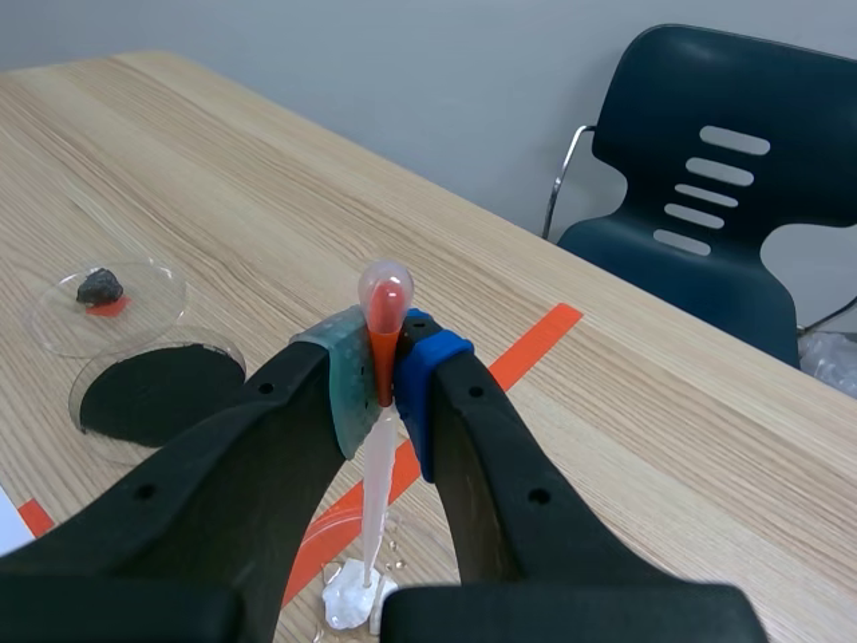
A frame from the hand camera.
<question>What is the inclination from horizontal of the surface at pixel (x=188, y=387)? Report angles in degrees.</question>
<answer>approximately 1°</answer>
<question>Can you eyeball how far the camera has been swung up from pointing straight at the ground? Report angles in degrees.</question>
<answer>approximately 48°</answer>
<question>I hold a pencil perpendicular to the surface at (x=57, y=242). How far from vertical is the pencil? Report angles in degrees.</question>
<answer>approximately 0°</answer>
